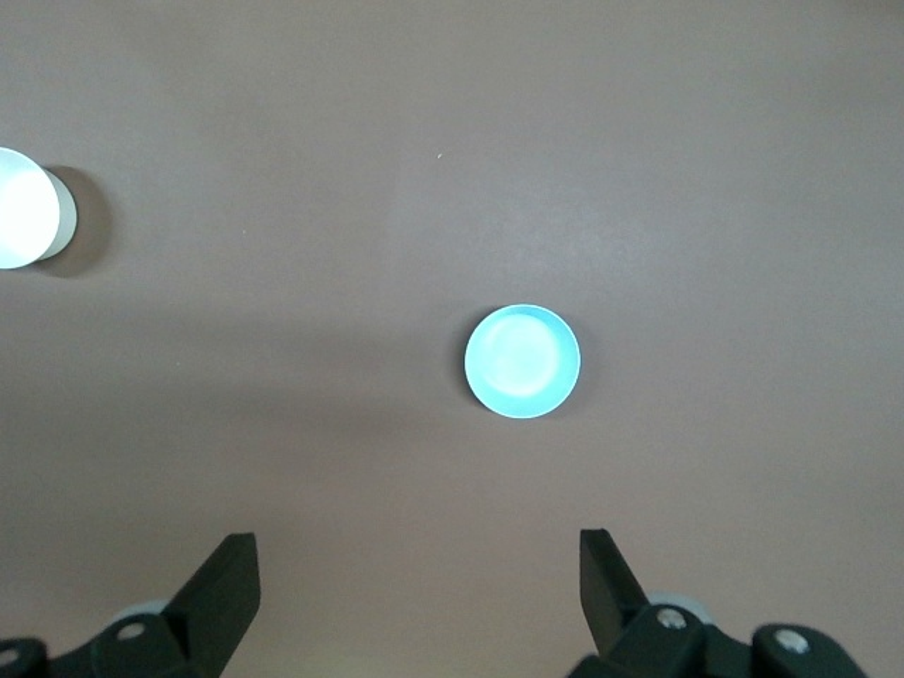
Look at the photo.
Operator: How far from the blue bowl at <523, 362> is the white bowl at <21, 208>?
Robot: 56.1 cm
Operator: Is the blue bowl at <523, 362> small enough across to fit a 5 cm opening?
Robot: nope
